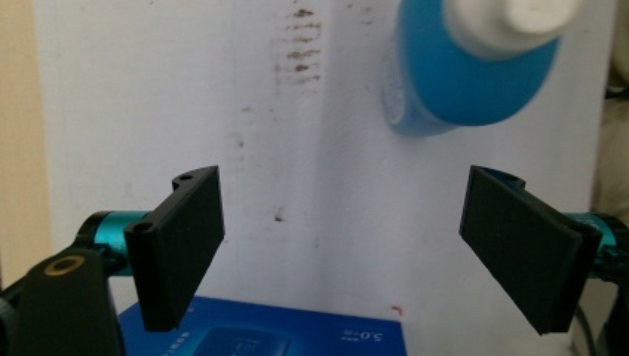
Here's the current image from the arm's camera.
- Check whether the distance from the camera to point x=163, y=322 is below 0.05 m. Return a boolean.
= false
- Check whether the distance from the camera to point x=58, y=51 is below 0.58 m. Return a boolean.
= true
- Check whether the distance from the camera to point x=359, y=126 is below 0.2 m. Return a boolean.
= false
